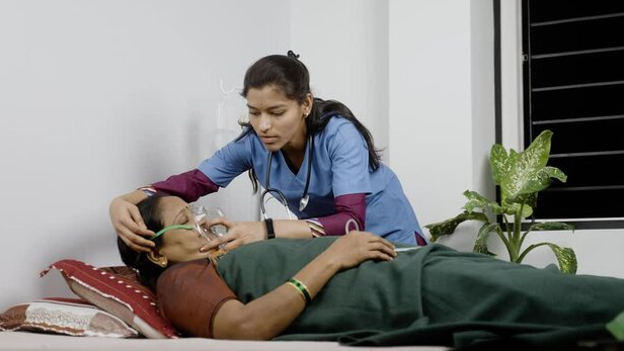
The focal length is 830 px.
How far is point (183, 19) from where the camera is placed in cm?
312

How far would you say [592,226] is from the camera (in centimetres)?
354

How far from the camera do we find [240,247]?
81.6 inches

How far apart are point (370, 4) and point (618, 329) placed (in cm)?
295

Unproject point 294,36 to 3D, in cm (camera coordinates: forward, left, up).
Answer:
(387, 8, 65)

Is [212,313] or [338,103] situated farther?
[338,103]

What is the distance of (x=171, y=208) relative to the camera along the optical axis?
7.04 feet

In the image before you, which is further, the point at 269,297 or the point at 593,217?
the point at 593,217

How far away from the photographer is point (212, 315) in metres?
1.79

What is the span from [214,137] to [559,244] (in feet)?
5.01

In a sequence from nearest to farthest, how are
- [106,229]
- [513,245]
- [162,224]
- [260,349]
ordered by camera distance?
[260,349]
[162,224]
[106,229]
[513,245]

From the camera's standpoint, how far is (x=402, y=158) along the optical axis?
3619 millimetres

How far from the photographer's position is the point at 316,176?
2695 mm

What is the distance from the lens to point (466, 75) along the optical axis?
139 inches

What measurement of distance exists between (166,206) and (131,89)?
77 centimetres

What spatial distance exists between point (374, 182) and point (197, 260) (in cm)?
90

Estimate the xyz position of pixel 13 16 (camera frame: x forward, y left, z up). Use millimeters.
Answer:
(2306, 827, 441)

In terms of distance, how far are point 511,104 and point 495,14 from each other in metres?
0.43

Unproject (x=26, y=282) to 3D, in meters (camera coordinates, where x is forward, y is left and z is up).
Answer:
(2.31, 0.79, -0.30)

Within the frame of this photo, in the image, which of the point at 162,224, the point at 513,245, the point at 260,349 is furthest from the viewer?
the point at 513,245

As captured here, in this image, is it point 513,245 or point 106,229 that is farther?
point 513,245

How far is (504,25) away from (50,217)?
235 centimetres

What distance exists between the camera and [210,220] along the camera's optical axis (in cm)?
224
